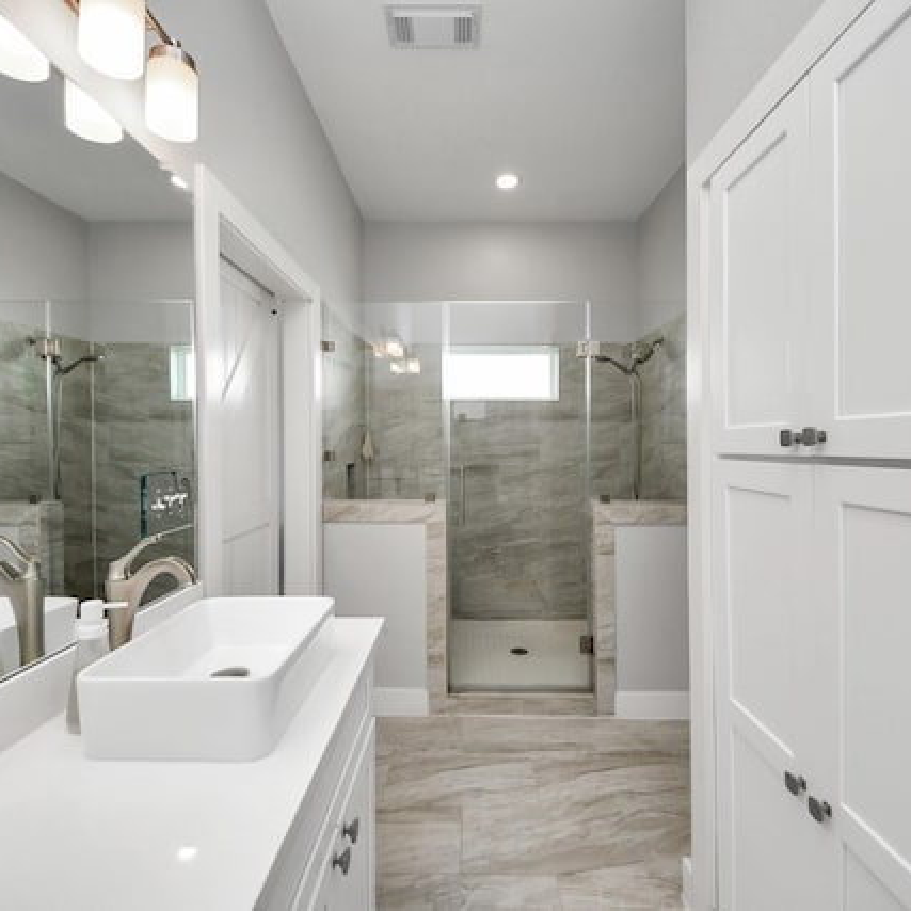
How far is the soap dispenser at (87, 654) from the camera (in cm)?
100.0
